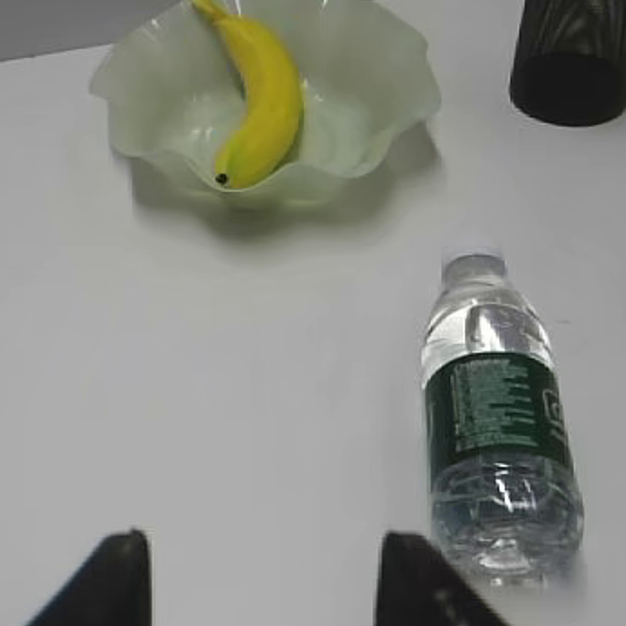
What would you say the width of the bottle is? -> about 5.6 centimetres
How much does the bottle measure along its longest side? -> about 16.2 centimetres
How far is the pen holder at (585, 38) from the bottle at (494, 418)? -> about 29.8 centimetres
